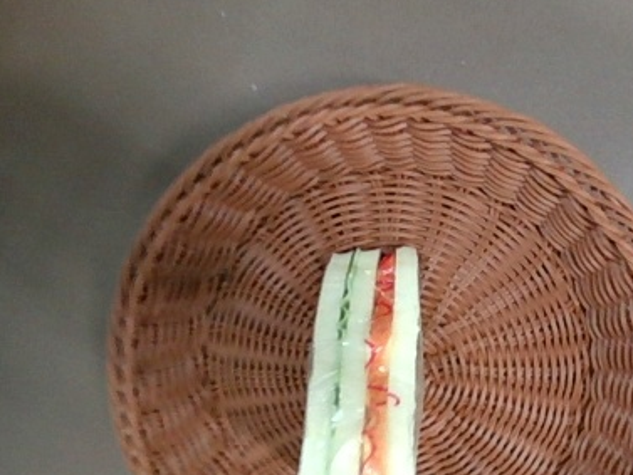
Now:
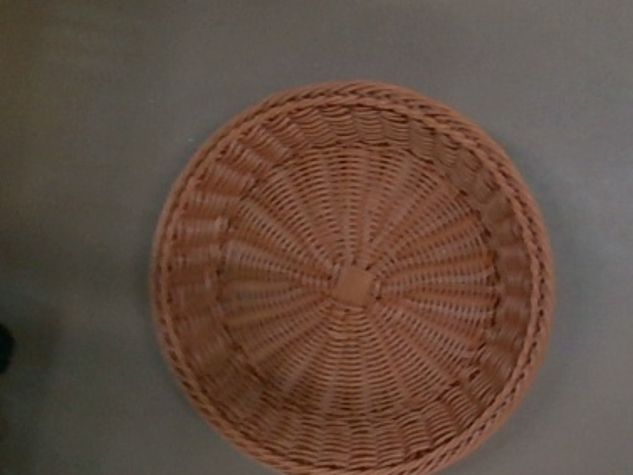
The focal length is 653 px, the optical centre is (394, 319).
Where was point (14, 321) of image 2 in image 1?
out of view
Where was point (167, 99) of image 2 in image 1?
[244, 22]
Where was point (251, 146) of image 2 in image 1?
[336, 139]
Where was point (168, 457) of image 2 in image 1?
out of view
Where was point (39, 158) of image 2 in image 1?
[39, 25]
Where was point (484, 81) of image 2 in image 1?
out of view
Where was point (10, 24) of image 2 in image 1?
out of view
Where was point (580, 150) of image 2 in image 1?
out of view
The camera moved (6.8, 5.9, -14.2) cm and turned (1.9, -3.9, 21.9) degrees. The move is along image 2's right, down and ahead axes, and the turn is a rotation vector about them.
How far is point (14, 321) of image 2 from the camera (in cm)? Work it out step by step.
Match in image 1: out of view, so can't triangulate
Depth by eye ≈ 55.1 cm
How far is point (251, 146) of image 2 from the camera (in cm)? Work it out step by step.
Match in image 1: (336, 139)
Lens distortion: small
With the camera's turn undone = (336, 139) rotated by (-1.9, 3.9, -21.9) degrees = (322, 188)
Disparity in x = 322 - 251 = 71 px
Pixels from centre = 322 - 394 = -72 px
Depth = (focal length × move right - pixels from centre × move ahead) / disparity = (653 × 6.8 - (-72) × (-14.2)) / 71 = (4440.4 - 1022.4) / 71 = 3418 / 71 = 48.1 cm
